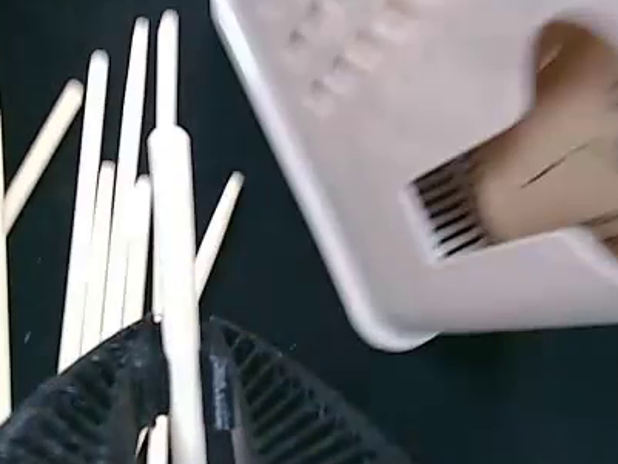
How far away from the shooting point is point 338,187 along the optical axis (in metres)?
0.219

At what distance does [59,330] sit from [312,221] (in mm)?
86

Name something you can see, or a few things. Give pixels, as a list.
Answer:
- single chopstick (173,241)

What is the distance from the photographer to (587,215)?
14.8cm

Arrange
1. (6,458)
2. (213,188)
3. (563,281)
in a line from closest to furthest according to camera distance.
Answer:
(6,458)
(563,281)
(213,188)

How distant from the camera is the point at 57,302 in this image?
199 millimetres

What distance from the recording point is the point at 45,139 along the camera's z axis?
20.5 centimetres

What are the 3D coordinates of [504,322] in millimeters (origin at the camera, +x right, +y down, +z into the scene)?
(49, 23, 180)

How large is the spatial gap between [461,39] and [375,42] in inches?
1.15

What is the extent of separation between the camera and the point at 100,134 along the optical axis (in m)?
0.212

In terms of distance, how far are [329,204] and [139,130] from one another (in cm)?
6.5

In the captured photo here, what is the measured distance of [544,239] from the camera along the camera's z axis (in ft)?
0.500

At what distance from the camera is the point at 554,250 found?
0.151 m

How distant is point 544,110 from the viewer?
14.7cm

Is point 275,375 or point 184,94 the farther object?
point 184,94

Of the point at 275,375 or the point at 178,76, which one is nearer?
the point at 275,375

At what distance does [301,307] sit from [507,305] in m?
0.072

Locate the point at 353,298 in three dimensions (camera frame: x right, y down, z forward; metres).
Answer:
(0.015, 0.022, 0.227)
